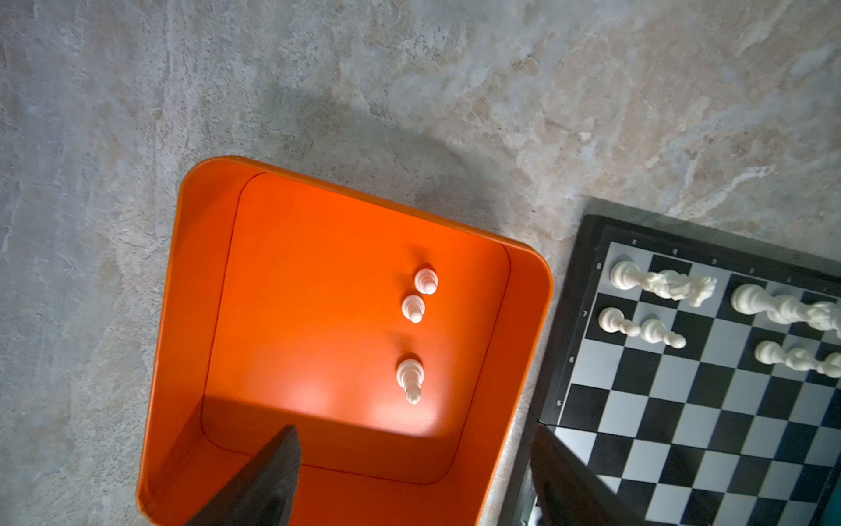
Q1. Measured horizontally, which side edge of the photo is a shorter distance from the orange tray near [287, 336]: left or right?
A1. Left

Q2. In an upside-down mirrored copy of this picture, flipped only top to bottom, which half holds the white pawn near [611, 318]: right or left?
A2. Right

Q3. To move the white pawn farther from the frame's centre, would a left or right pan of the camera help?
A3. Left

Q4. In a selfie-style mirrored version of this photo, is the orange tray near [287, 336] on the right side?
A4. Yes

